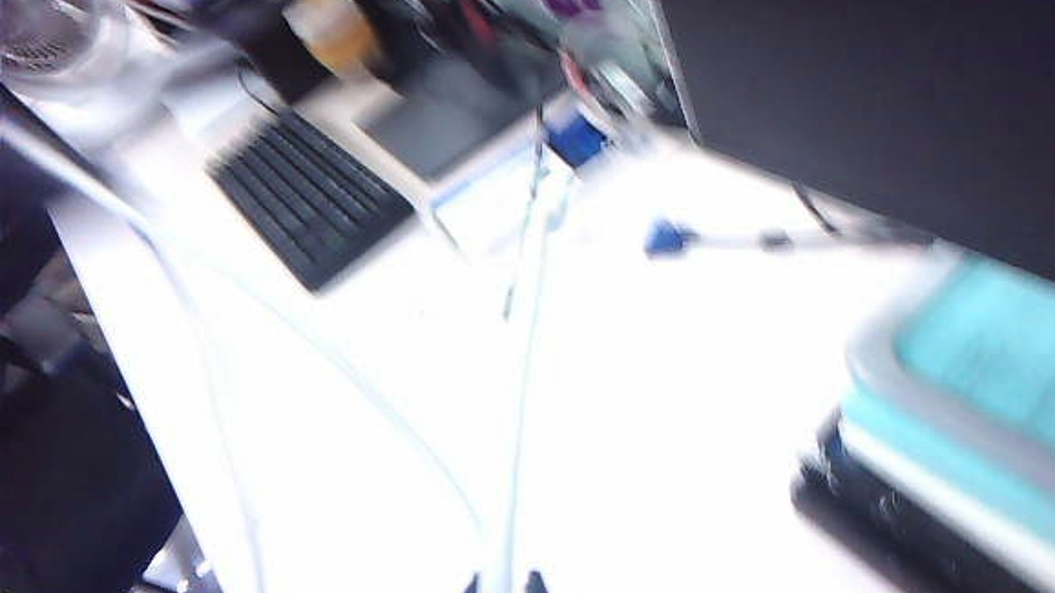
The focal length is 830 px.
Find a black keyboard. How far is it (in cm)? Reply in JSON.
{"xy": [318, 207], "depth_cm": 94.3}
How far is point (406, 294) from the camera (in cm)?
82.6
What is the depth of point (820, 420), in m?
0.571
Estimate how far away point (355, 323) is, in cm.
82.2
